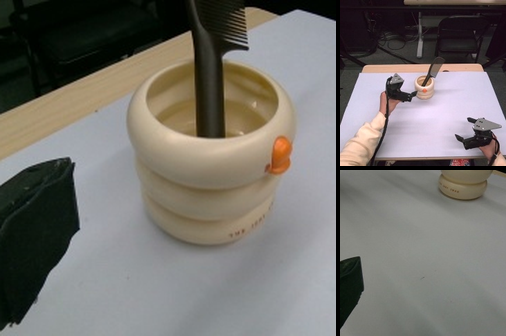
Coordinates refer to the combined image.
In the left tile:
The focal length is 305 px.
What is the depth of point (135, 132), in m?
0.17
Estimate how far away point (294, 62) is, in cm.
39.4
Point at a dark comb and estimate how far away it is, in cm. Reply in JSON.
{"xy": [212, 53], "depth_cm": 18.4}
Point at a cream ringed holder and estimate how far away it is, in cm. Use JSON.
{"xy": [212, 168], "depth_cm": 15.8}
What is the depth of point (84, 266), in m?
0.21
